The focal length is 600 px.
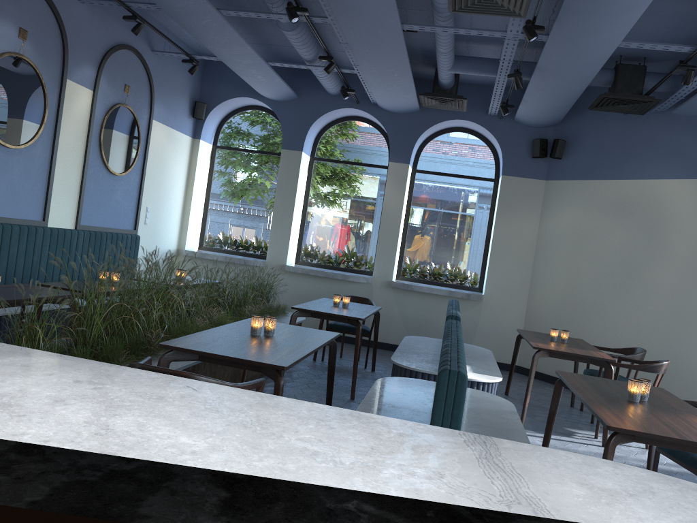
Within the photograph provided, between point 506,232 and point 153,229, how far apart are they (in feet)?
16.1

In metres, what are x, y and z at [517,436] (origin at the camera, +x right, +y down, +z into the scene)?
(0.97, 1.01, 3.47)

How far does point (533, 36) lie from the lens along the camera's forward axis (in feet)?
16.1

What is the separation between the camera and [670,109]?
22.9 feet

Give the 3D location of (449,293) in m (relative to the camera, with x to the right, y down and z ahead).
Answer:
(1.38, 0.44, 8.23)

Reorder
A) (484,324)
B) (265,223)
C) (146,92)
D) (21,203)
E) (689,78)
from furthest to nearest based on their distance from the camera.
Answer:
(265,223), (484,324), (146,92), (21,203), (689,78)

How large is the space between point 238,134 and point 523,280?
4.90 m

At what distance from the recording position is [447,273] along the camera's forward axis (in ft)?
29.6

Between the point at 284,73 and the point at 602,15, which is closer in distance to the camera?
the point at 602,15

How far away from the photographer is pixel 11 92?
5457 millimetres

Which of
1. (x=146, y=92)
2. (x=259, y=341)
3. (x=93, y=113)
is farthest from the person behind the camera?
(x=146, y=92)

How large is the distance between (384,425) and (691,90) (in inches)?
258

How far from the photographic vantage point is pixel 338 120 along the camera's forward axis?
9.28 m

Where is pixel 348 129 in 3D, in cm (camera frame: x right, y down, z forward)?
(-1, -203, 928)

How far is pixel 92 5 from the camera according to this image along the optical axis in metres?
6.41

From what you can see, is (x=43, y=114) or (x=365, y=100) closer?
(x=43, y=114)

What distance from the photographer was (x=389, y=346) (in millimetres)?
8644

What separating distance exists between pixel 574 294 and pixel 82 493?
25.2ft

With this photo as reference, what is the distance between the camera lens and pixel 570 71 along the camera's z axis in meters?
5.84

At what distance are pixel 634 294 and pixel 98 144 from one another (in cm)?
645

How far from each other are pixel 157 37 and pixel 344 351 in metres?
4.74

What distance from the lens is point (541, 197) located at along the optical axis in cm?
831

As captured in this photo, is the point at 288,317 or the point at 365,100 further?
the point at 365,100
